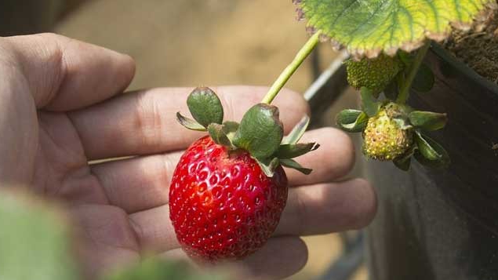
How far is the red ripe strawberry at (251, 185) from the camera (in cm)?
36.3
